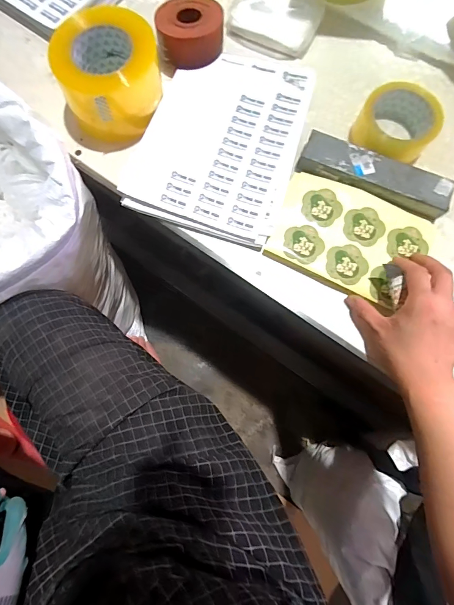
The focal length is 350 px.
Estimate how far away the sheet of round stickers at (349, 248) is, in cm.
47.7
